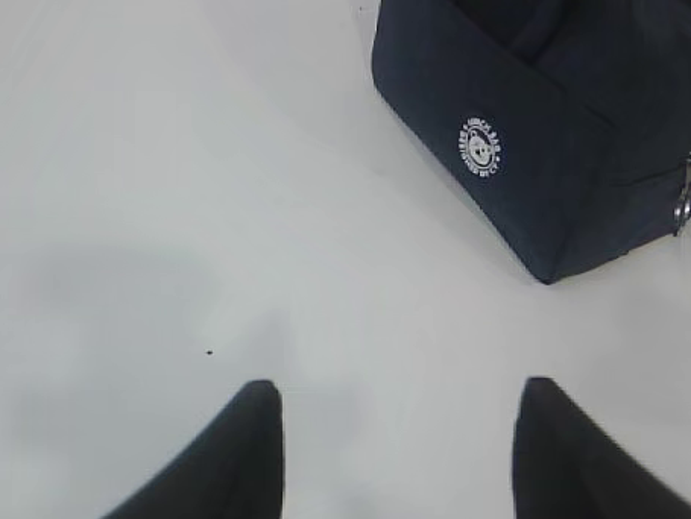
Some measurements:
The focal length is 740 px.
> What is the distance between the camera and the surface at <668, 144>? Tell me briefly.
Somewhere near 36.4 centimeters.
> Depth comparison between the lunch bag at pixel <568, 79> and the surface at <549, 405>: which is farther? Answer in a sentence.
The lunch bag at pixel <568, 79> is farther.
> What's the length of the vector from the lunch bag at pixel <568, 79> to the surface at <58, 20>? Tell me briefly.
Estimated: 40.0 centimeters.
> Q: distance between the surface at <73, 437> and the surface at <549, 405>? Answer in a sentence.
I get 32.0 centimeters.
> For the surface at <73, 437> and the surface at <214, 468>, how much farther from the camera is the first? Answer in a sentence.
My estimate is 28.4 centimeters.
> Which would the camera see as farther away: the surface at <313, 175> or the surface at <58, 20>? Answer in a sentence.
It would be the surface at <58, 20>.
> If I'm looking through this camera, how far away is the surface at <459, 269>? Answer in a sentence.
It's roughly 43.8 centimeters from the lens.
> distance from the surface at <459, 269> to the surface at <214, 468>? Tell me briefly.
About 35.7 centimeters apart.
